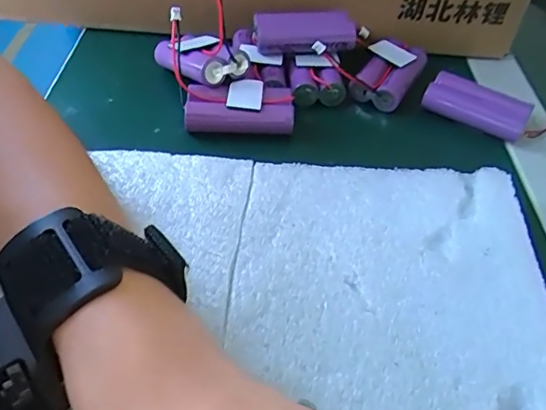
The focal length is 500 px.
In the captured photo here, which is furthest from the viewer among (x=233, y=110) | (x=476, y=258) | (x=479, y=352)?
(x=233, y=110)

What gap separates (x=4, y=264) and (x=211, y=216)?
108 mm

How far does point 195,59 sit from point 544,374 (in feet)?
0.825

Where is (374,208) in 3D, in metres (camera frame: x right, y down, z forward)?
(0.053, 0.002, 0.263)

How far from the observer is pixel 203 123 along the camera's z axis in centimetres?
30.4

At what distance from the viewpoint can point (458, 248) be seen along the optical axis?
0.246 meters

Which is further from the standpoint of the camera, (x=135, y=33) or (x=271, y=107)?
(x=135, y=33)

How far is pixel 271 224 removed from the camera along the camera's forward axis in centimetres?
25.0

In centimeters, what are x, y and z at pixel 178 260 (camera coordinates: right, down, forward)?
(-3.2, 1.9, 17.3)

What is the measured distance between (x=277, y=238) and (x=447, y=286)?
0.271ft

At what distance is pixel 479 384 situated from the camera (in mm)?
203

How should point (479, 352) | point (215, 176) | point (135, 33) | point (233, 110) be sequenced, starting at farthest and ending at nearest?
point (135, 33), point (233, 110), point (215, 176), point (479, 352)

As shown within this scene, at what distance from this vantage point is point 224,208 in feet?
0.825

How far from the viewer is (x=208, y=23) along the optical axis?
0.380 m

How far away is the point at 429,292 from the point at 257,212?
9.1 centimetres

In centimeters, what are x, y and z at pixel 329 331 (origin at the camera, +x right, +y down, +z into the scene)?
(2.4, 5.4, 21.4)

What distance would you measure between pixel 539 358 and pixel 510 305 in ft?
0.083

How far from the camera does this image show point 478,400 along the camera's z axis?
0.198m

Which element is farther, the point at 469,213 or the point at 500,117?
the point at 500,117

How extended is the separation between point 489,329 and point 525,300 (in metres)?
0.026

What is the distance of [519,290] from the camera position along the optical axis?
0.765ft

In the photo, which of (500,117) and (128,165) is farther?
(500,117)

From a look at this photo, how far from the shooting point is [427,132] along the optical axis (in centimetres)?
33.8
